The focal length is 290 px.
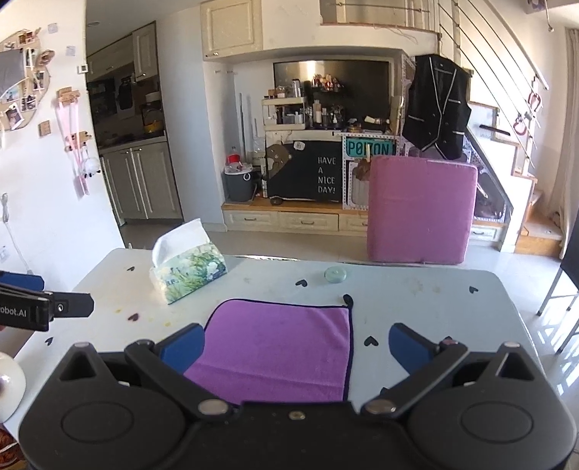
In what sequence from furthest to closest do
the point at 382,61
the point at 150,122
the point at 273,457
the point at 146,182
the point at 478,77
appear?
1. the point at 146,182
2. the point at 150,122
3. the point at 382,61
4. the point at 478,77
5. the point at 273,457

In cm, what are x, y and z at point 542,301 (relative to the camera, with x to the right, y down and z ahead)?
(182.1, 43.7, 140.3)

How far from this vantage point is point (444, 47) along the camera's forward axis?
1392 mm

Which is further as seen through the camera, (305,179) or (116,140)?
(116,140)

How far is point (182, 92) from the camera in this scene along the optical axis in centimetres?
196.0

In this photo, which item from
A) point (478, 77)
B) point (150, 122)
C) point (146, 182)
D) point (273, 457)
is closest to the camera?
point (273, 457)

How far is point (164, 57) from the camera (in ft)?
5.986

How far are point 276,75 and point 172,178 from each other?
1.291 metres

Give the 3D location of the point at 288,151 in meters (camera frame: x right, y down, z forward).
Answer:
(-0.010, -0.646, 2.140)

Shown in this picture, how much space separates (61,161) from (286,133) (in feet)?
5.160

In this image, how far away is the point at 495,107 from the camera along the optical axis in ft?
4.834

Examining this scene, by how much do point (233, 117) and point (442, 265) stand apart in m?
2.149

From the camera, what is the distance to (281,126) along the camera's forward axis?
2062 millimetres

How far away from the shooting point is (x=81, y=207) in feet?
3.518

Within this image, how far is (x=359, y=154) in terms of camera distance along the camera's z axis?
75.88 inches

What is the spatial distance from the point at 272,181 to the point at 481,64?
1882 mm

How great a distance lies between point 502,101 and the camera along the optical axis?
143.9 centimetres

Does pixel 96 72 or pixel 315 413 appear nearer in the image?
pixel 315 413

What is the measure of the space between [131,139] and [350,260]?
91.16 inches

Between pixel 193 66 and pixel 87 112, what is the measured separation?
110.9 cm

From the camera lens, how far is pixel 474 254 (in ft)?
6.428

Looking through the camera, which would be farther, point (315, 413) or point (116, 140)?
point (116, 140)

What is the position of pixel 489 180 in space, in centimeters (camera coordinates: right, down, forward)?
(150.2, -44.5, 174.7)
